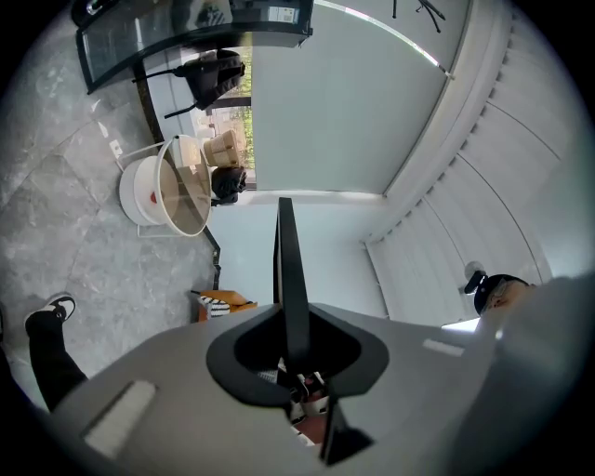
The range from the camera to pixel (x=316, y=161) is 133.1cm.
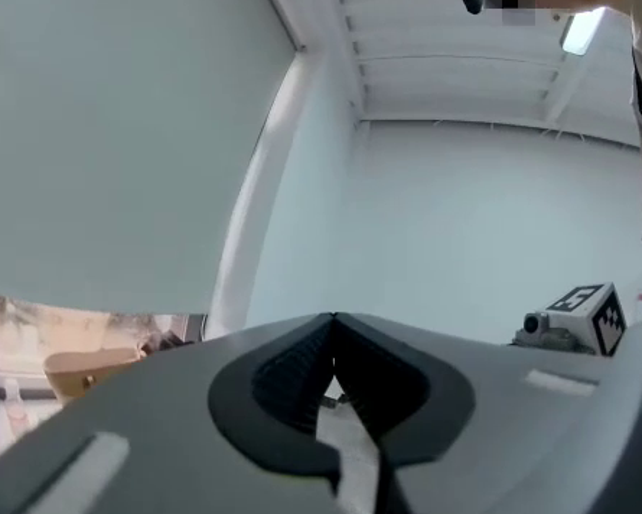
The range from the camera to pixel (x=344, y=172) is 179.9cm.
